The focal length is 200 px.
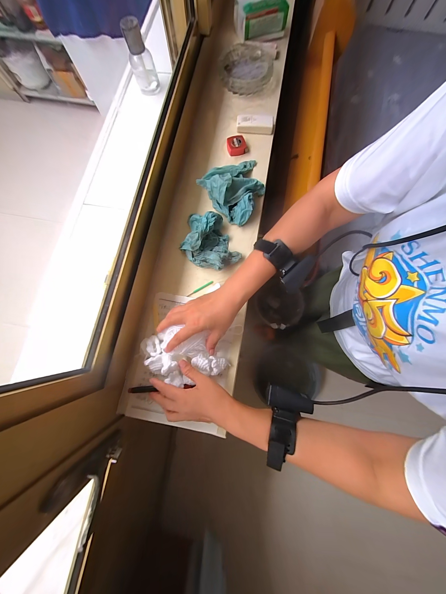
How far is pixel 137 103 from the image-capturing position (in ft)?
1.882

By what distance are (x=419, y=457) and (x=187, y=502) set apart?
1.704 meters

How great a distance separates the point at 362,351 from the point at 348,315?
7.9 centimetres

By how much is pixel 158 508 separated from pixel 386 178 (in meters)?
1.819

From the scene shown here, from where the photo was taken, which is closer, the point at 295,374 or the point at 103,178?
the point at 103,178

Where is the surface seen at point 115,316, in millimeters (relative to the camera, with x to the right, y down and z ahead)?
(-187, 34, 346)

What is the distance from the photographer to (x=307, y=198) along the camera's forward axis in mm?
313

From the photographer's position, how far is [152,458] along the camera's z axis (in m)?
1.405

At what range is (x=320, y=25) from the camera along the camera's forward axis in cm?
72.3

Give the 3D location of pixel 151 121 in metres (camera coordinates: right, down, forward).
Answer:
(-0.219, -0.539, 0.614)

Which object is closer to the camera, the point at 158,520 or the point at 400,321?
the point at 400,321

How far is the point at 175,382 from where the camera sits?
384 mm

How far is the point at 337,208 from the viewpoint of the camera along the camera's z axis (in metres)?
0.303

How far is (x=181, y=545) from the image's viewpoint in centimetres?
111.4

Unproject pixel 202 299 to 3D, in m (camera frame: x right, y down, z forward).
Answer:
(-0.038, 0.005, 0.361)

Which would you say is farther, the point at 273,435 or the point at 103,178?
the point at 103,178

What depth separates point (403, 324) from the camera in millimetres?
230

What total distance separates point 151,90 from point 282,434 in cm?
89.1

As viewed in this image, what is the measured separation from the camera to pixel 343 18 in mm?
757

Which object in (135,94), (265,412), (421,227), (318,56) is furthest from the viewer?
(318,56)

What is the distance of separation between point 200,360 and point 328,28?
49.81 inches

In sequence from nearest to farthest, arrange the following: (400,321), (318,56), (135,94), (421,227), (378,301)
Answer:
(421,227)
(400,321)
(378,301)
(135,94)
(318,56)

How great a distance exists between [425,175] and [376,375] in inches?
14.35
